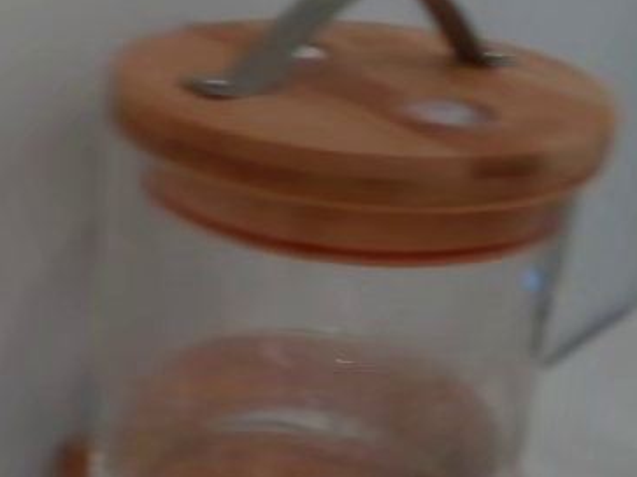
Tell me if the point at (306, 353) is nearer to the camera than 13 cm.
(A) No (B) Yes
(A) No
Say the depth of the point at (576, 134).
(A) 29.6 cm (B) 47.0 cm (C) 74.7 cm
(A) 29.6 cm
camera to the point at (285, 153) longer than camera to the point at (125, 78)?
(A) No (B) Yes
(A) No
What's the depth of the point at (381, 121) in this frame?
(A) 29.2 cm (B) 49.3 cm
(A) 29.2 cm
